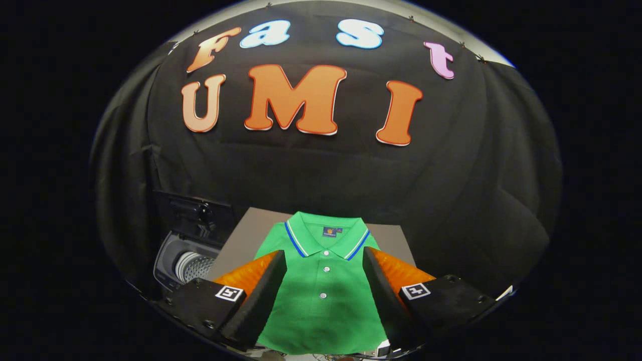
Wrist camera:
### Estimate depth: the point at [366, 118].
around 57.0cm

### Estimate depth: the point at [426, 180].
around 69.0cm

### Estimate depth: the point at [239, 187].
around 74.7cm

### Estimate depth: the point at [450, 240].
around 82.6cm

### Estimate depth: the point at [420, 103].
around 51.4cm

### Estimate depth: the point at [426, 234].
around 87.6cm

